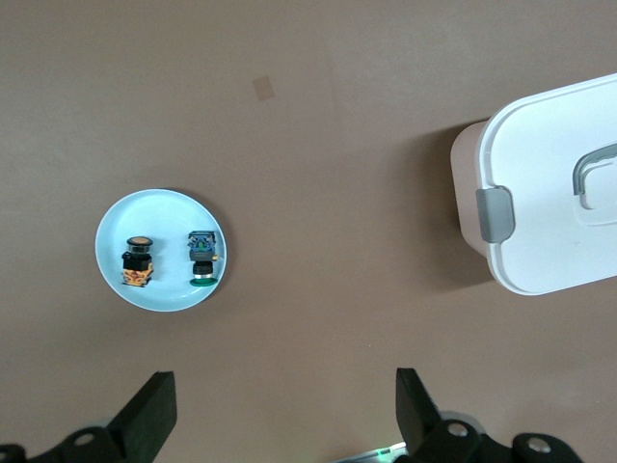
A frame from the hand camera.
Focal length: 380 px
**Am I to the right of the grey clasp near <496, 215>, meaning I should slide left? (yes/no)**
No.

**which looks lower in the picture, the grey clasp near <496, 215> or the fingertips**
The fingertips.

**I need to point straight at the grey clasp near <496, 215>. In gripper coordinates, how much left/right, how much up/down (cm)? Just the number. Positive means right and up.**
22.7, 6.2

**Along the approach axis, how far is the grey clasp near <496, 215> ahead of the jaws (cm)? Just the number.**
27.8

